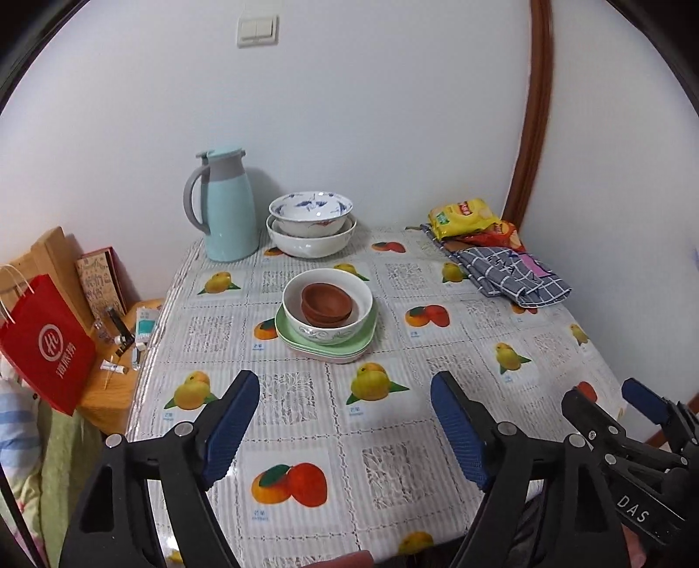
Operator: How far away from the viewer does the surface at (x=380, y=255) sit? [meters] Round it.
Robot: 0.60
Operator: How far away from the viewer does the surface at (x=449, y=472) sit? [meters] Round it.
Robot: 0.26
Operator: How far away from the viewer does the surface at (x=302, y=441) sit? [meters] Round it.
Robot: 0.28
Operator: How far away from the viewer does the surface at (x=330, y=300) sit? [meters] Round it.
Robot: 0.39
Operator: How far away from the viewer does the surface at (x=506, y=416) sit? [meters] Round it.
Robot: 0.31
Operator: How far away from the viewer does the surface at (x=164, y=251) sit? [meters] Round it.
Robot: 0.62
